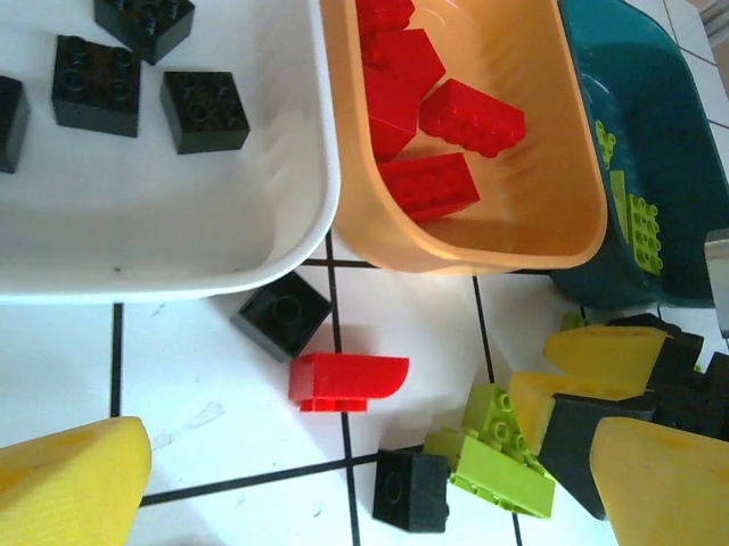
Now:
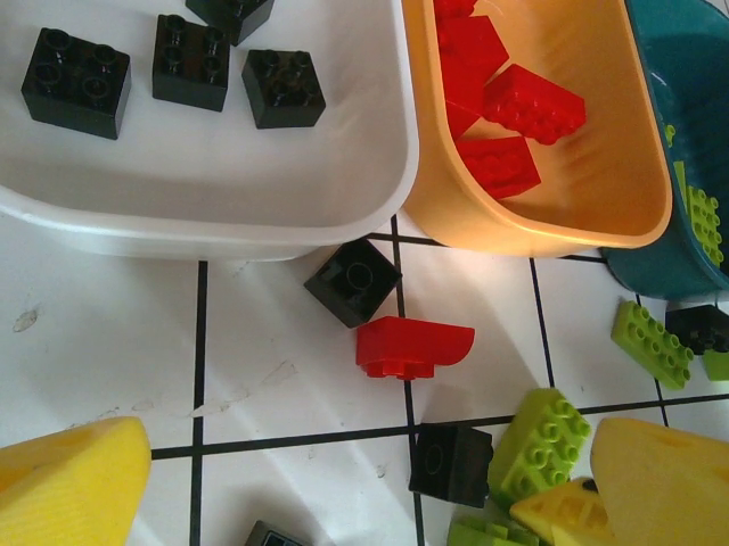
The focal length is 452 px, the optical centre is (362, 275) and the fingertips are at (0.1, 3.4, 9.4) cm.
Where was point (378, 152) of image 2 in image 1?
[303, 179]
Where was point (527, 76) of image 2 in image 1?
[465, 91]
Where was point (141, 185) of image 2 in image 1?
[44, 222]
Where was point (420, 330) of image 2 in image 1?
[352, 365]
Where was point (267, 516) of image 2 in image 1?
out of view
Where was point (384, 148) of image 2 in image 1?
[308, 175]
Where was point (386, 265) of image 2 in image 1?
[316, 297]
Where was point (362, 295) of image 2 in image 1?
[290, 330]
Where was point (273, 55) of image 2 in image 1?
[190, 77]
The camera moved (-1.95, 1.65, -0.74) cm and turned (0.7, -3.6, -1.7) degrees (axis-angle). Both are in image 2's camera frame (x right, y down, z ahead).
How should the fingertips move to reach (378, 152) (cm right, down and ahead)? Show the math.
Same point in image 1: (303, 179)
Lens distortion: small
Without the rotation = (303, 179) rotated by (-0.7, 3.6, 1.7) degrees = (335, 184)
Disparity in x = 335 - 378 = -43 px
Pixels from centre = 335 - 362 = -27 px
Depth = (focal length * move right - pixels from centre * move ahead) / disparity = (452 * (-1.95) - (-27) * (-0.74)) / (-43) = (-881.4 - 19.98) / (-43) = -901.38 / (-43) = 21.0 cm
Right of the camera = (x - centre x) * depth / focal length = (378 - 362) * 21.0 / 452 = 0.7 cm
Down from the camera = (y - centre y) * depth / focal length = (152 - 275) * 21.0 / 452 = -5.7 cm
Offset = (right, down, depth) - fingertips = (0.7, -5.7, 21.0) - (0.1, 3.4, 9.4) = (0.6, -9.1, 11.6) cm
Between the fingers? no
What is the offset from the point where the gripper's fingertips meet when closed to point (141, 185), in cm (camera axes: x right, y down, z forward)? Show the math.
Same point in image 1: (44, 222)
Lens distortion: small
Without the rotation = (44, 222) rotated by (-0.7, 3.6, 1.7) degrees = (87, 221)
Disparity in x = 87 - 141 = -54 px
Pixels from centre = 87 - 362 = -275 px
Depth = (focal length * move right - pixels from centre * move ahead) / disparity = (452 * (-1.95) - (-275) * (-0.74)) / (-54) = (-881.4 - 203.5) / (-54) = -1084.9 / (-54) = 20.1 cm
Right of the camera = (x - centre x) * depth / focal length = (141 - 362) * 20.1 / 452 = -9.8 cm
Down from the camera = (y - centre y) * depth / focal length = (185 - 275) * 20.1 / 452 = -4.0 cm
Offset = (right, down, depth) - fingertips = (-9.8, -4.0, 20.1) - (0.1, 3.4, 9.4) = (-9.9, -7.4, 10.7) cm
Between the fingers? no
